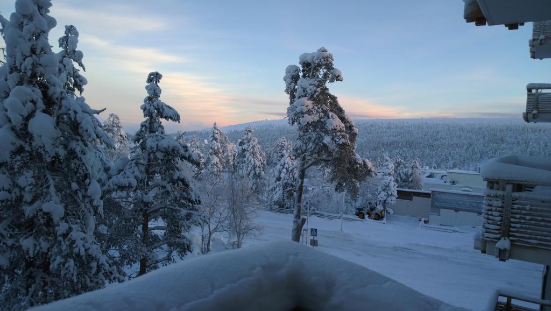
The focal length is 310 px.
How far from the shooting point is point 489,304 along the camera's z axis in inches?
206

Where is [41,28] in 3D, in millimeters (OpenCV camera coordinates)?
(-5529, -2990, 7340)

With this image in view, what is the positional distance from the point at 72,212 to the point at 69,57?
463 cm

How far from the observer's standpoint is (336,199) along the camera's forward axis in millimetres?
42250

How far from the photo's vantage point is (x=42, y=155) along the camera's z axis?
24.8 feet

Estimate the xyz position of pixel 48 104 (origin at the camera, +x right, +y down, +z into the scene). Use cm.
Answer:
(-580, -131, 794)

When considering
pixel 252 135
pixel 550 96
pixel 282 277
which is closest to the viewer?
pixel 282 277

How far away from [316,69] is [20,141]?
12473 millimetres

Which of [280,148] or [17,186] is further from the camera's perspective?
[280,148]

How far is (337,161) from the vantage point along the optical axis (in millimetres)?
15445

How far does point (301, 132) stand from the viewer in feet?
51.9

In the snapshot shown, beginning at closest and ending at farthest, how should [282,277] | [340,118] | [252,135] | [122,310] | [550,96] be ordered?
[122,310] → [282,277] → [550,96] → [340,118] → [252,135]

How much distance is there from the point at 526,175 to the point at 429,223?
1312 inches

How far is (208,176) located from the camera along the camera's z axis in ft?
128

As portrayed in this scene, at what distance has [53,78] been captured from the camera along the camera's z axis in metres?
7.63

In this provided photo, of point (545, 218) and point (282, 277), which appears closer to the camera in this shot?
point (282, 277)

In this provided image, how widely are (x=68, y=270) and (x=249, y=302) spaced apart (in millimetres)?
7742

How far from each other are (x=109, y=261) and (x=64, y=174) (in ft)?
9.66

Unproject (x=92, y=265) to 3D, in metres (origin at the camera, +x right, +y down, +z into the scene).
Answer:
(-4.77, 2.87, 8.10)

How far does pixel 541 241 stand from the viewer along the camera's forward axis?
217 inches

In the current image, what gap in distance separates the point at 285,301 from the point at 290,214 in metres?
36.8

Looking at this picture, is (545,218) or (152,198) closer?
(545,218)

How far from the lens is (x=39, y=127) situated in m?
7.03
